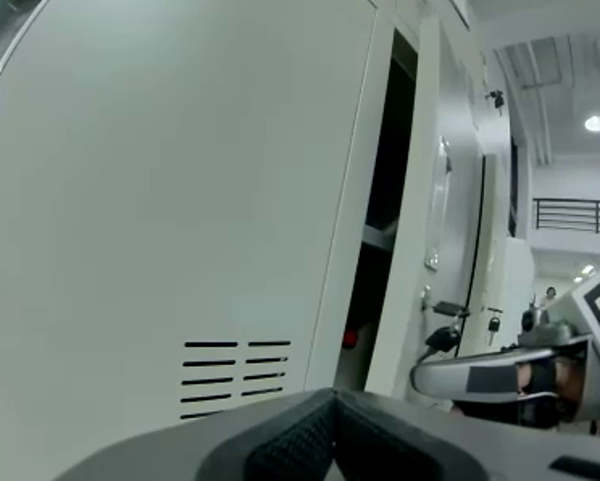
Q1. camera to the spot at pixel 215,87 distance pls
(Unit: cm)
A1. Approximately 12.0 centimeters.

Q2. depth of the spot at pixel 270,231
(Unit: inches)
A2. Depth: 5.6 inches.

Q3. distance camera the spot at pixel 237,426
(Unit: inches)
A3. Its depth is about 2.5 inches.

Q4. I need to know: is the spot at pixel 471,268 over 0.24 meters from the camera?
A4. Yes

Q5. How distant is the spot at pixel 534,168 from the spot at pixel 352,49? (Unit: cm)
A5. Somewhere around 847.1 centimeters.

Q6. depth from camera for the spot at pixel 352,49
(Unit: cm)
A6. The depth is 17.6 centimeters.

